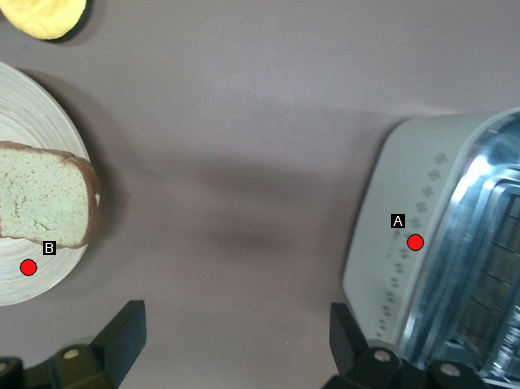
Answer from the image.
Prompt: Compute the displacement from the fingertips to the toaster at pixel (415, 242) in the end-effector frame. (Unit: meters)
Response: Right by 0.127 metres, up by 0.016 metres, forward by 0.074 metres.

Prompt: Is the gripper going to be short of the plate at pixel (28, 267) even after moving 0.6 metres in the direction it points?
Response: No.

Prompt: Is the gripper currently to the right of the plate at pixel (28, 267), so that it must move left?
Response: Yes.

